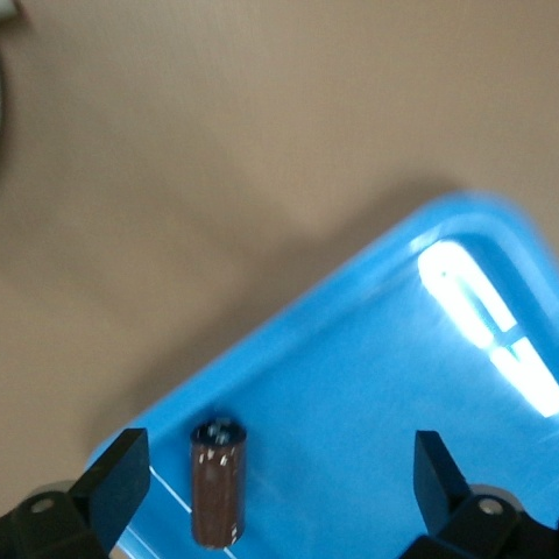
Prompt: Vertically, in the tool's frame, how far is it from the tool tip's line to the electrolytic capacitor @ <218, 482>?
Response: down 4.2 cm

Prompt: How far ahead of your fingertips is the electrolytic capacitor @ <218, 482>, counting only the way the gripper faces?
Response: 5.7 cm

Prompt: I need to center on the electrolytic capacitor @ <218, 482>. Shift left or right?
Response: left

